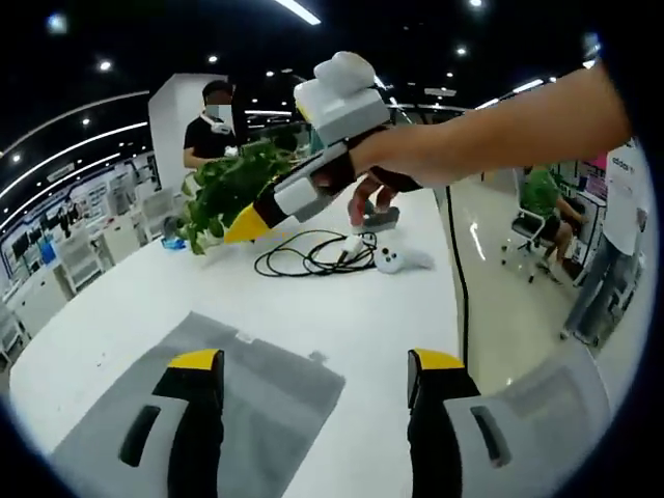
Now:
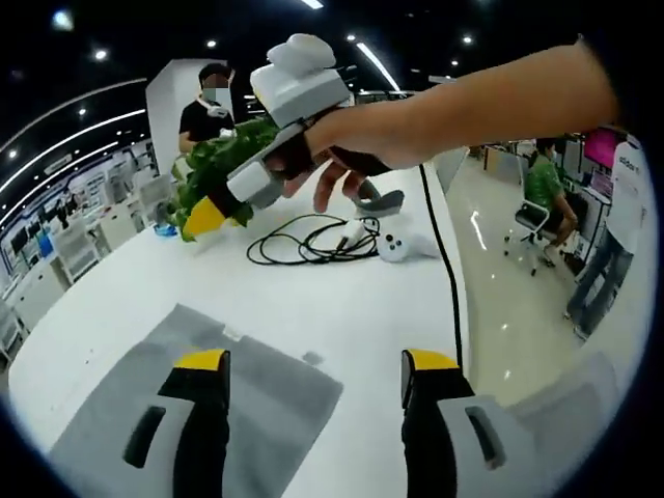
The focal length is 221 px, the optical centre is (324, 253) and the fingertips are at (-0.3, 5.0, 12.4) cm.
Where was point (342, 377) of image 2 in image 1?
[345, 372]
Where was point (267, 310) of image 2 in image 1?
[275, 317]
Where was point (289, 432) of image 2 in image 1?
[296, 424]
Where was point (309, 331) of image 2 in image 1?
[316, 335]
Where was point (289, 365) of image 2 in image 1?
[297, 363]
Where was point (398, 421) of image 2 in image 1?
[404, 420]
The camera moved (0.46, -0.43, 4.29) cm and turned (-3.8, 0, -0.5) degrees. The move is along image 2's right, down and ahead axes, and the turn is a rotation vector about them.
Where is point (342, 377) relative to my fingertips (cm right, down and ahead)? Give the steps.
In image 1: (345, 372)
Lens distortion: large, but it mostly cancels out here
Without the rotation = (345, 372) rotated by (3.8, 0, 0.5) degrees = (343, 354)
Parallax in y = 354 - 377 = -23 px
Pixels from centre = 354 - 253 = 101 px
Depth = (focal length × move down - pixels from centre × move ahead) / parallax = (221 × (-0.43) - 101 × 4.29) / (-23) = (-95.03 - 433.29) / (-23) = -528.32 / (-23) = 23.0 cm
Right of the camera ≈ 2.2 cm
Down from the camera ≈ 14.6 cm
Offset = (right, down, depth) - fingertips = (2.2, 14.6, 23.0) - (-0.3, 5.0, 12.4) = (2.5, 9.6, 10.6) cm
Between the fingers? no
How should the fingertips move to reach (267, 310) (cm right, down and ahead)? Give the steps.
In image 1: (275, 317)
Lens distortion: small
Without the rotation = (275, 317) rotated by (3.8, 0, 0.5) degrees = (275, 301)
Parallax in y = 301 - 310 = -9 px, too small to triangulate
Depth ≈ 34.2 cm
Right of the camera ≈ -9.3 cm
Down from the camera ≈ 9.3 cm
Offset = (right, down, depth) - fingertips = (-9.3, 9.3, 34.2) - (-0.3, 5.0, 12.4) = (-9.0, 4.3, 21.8) cm
Between the fingers? no
